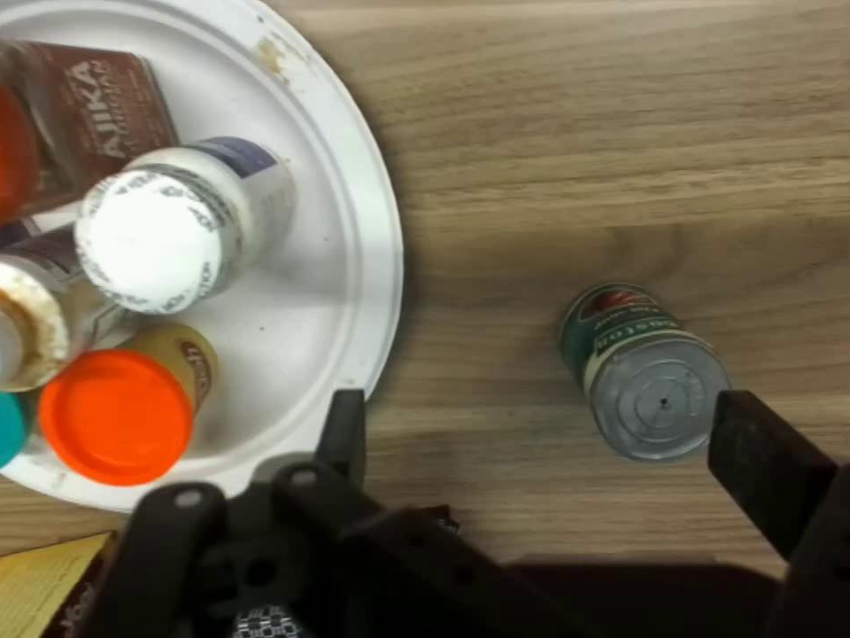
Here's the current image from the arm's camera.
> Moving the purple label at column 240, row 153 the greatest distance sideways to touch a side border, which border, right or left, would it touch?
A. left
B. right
B
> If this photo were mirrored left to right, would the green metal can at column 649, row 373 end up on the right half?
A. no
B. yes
A
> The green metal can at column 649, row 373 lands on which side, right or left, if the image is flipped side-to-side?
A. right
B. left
B
